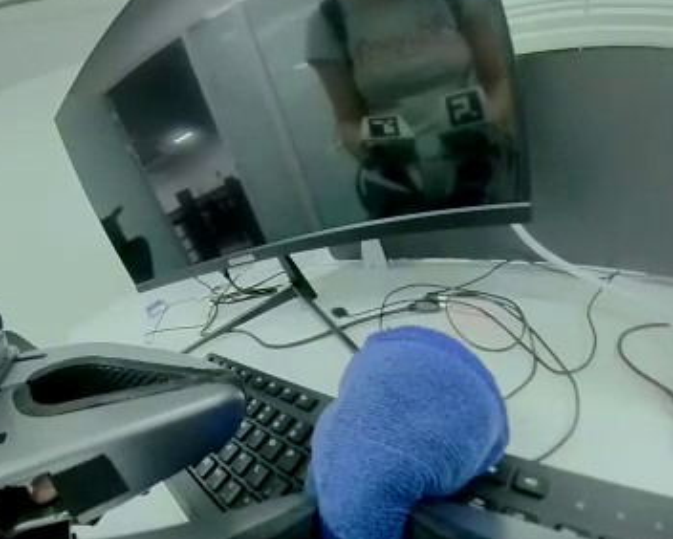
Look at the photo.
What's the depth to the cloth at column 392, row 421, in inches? Around 3.4 inches
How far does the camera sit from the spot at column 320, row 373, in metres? Around 0.266 metres
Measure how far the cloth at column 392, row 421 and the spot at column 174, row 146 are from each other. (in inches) Around 15.1 inches
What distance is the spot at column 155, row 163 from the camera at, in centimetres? Around 35.6 centimetres
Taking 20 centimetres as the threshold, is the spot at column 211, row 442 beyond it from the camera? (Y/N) N
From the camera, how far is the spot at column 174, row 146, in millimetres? Around 332 millimetres
